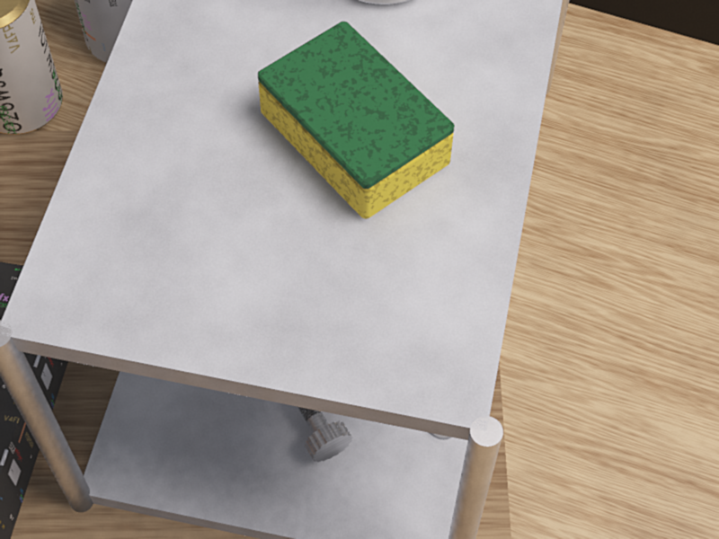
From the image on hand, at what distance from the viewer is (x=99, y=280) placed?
627mm

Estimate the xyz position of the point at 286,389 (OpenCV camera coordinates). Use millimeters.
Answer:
(-35, 57, 597)

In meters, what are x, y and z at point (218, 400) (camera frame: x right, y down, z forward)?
(-0.093, 0.086, 0.829)

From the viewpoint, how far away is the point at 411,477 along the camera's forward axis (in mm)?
802

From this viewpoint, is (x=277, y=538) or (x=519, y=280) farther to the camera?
(x=519, y=280)

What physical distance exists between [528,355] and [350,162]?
0.291 m

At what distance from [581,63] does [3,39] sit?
44.1 cm

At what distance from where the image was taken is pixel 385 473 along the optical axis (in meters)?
0.803

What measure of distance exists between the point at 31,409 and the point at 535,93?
0.320 m

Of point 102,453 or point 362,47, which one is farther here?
point 102,453

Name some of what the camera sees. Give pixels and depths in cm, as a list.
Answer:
- bolt (324,436): 78.5 cm

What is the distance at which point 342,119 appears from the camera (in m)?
0.637

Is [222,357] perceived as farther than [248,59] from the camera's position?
No

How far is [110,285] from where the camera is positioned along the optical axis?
0.626 meters

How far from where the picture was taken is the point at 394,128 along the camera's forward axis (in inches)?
25.00

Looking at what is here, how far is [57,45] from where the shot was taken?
1.004 m

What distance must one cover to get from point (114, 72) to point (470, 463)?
29.1 cm

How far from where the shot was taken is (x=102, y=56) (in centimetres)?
98.2
